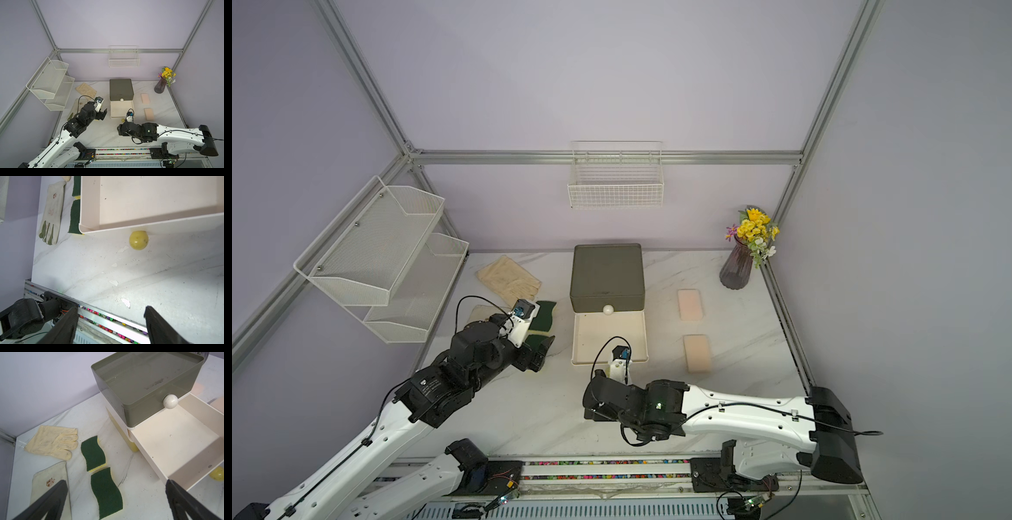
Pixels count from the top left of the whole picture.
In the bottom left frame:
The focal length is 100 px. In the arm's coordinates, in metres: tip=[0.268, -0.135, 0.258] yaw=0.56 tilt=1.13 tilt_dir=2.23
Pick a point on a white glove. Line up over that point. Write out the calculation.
White glove: pixel (49, 474)
Going straight down, the gripper lands at: (134, 501)
Error right in the image ≈ -0.302 m
Error up in the image ≈ 0.081 m
Image right, in the arm's axes = (cos(yaw), sin(yaw)) = (cos(0.56), sin(0.56)) = (0.847, 0.531)
Image up, in the arm's axes = (-sin(yaw), cos(yaw)) = (-0.531, 0.847)
Move = error right × image right + error up × image up = -0.302 × (0.847, 0.531) + 0.081 × (-0.531, 0.847) = (-0.299, -0.092) m
New position = tip + move = (0.268, -0.135) + (-0.299, -0.092) = (-0.031, -0.227) m
Length of the move = √((-0.299)² + (-0.092)²) = 0.313 m
Lined up before moving (within 0.02 m)? 0.313 ≥ 0.02, so no
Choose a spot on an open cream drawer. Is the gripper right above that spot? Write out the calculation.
Open cream drawer: pixel (178, 439)
Going straight down, the gripper lands at: (134, 501)
Error right in the image ≈ 0.137 m
Error up in the image ≈ 0.126 m
Image right, in the arm's axes = (cos(yaw), sin(yaw)) = (cos(0.56), sin(0.56)) = (0.847, 0.531)
Image up, in the arm's axes = (-sin(yaw), cos(yaw)) = (-0.531, 0.847)
Move = error right × image right + error up × image up = 0.137 × (0.847, 0.531) + 0.126 × (-0.531, 0.847) = (0.049, 0.179) m
New position = tip + move = (0.268, -0.135) + (0.049, 0.179) = (0.317, 0.044) m
Length of the move = √(0.049² + 0.179²) = 0.186 m
Lined up (within 0.02 m)? 0.186 ≥ 0.02, so no
